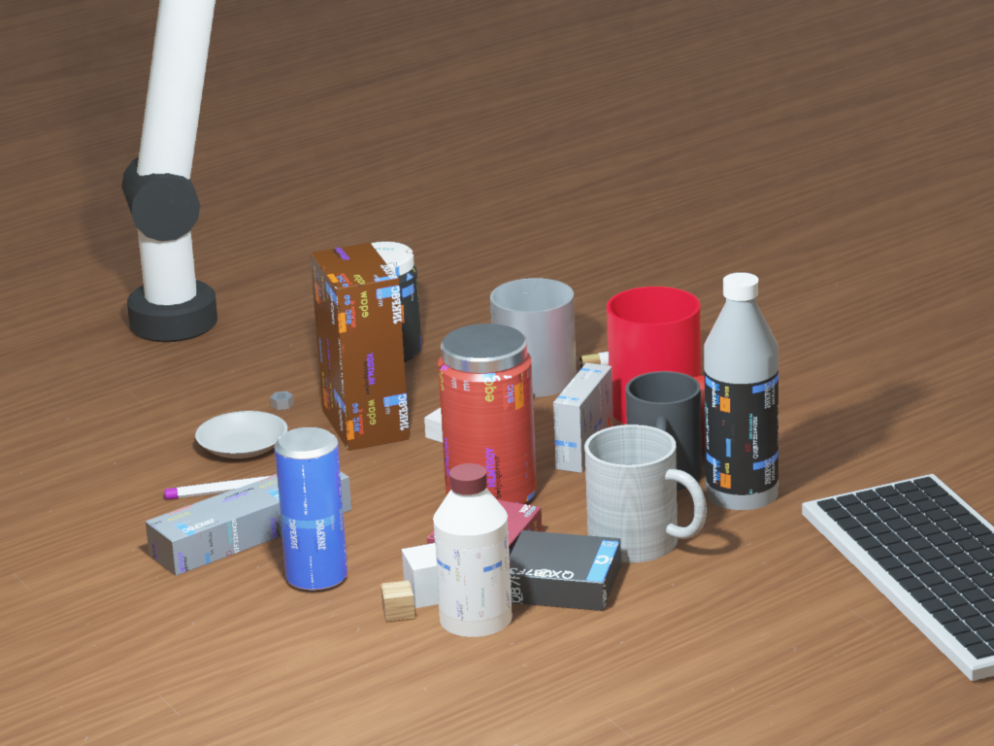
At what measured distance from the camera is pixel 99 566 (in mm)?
2400

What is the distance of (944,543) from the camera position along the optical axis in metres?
2.34

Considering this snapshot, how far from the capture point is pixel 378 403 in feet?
8.42

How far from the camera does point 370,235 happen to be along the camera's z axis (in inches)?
119.81

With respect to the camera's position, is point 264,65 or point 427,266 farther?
point 264,65

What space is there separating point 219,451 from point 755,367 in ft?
1.69

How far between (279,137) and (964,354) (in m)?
0.99

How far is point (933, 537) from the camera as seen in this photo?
2349 millimetres

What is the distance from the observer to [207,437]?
2.60 meters

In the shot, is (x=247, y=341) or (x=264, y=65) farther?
(x=264, y=65)

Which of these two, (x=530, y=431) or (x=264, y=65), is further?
(x=264, y=65)

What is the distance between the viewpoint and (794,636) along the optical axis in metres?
2.25

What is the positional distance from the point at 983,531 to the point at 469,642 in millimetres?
456

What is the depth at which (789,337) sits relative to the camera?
9.053 feet

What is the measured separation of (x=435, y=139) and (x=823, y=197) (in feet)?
1.63

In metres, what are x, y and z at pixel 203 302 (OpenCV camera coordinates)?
(-0.300, -0.072, 2.815)

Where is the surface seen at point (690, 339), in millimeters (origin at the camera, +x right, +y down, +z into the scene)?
(180, -31, 2568)
